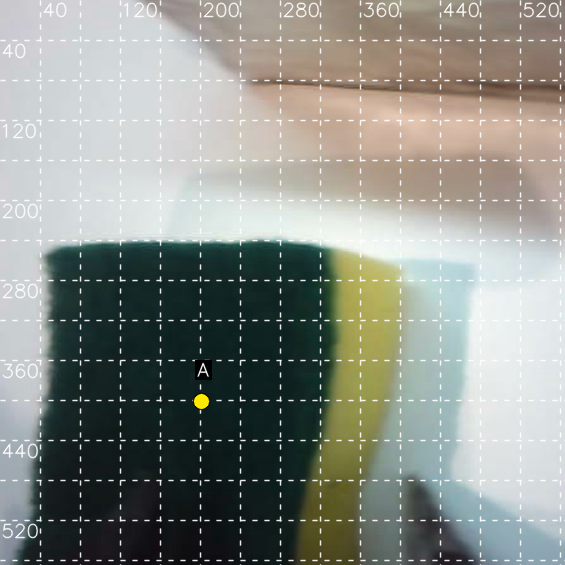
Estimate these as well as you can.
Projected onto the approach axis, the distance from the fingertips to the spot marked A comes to 0.007 m.
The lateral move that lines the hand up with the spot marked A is 0.015 m to the left.
